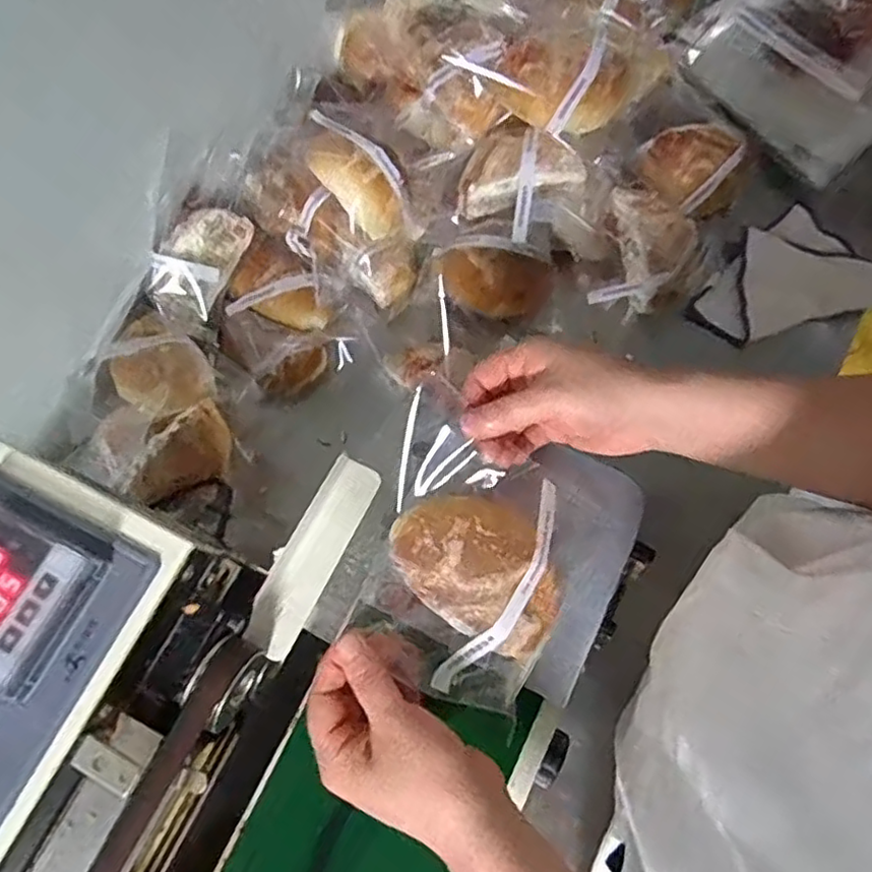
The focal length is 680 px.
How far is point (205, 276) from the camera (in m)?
0.573
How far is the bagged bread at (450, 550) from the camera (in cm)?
39.6
